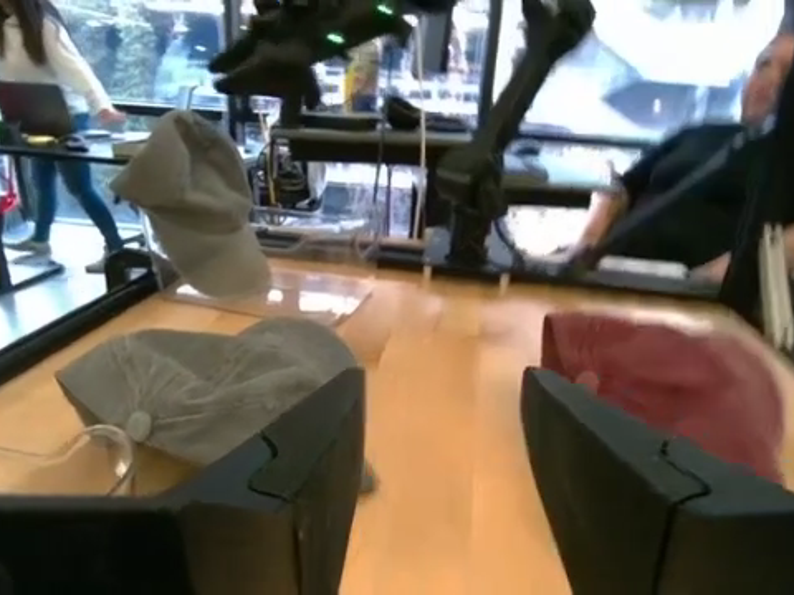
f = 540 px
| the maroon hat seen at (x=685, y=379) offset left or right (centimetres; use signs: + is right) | +20.7 |
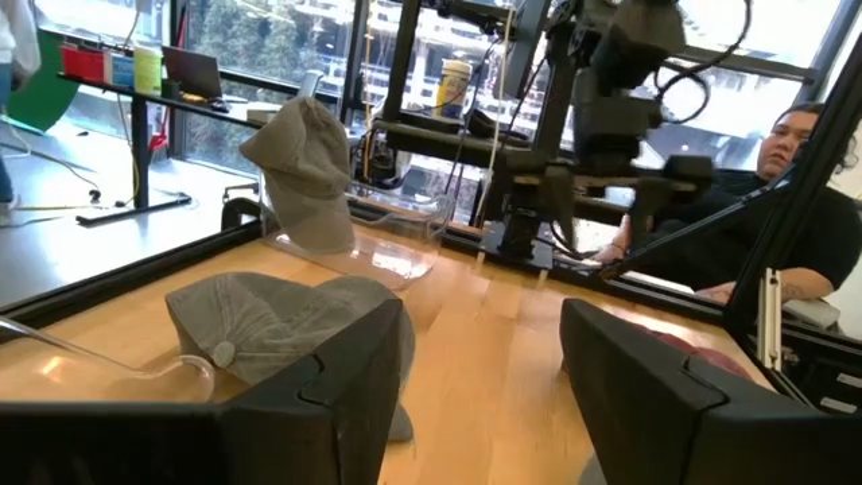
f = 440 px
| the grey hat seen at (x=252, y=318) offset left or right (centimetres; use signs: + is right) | -14.2 |
